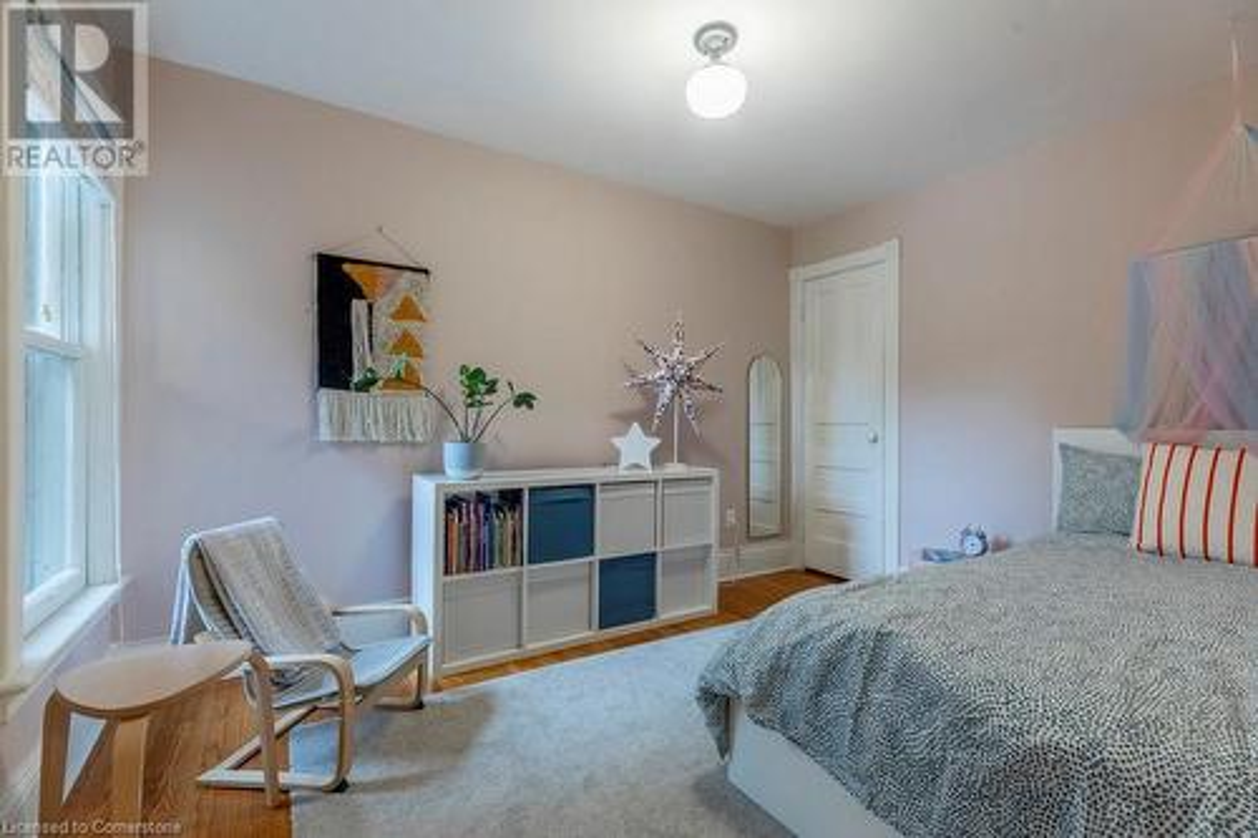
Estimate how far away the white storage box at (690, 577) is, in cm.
323.0
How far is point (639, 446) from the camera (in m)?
3.154
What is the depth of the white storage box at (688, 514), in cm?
317.8
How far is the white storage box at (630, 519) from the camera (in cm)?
297.1
